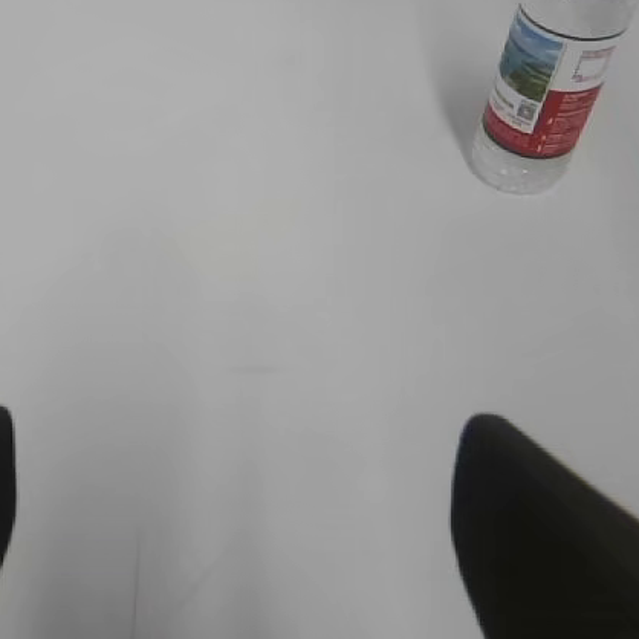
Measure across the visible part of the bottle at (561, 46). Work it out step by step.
Actual size ≈ 5.6 cm
Opposite edges: (510, 29), (610, 62)
Apparent size = √((610 - 510)² + (62 - 29)²) = 105 px
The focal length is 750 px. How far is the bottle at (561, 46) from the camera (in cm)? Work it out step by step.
Distance from the camera = focal length × actual size / apparent size = 750 × 5.6 / 105 = 40.0 cm
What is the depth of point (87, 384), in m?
0.388
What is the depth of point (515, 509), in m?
0.091
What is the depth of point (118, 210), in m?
0.479
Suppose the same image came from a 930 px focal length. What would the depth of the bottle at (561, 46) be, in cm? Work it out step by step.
Distance from the camera = focal length × actual size / apparent size = 930 × 5.6 / 105 = 49.6 cm
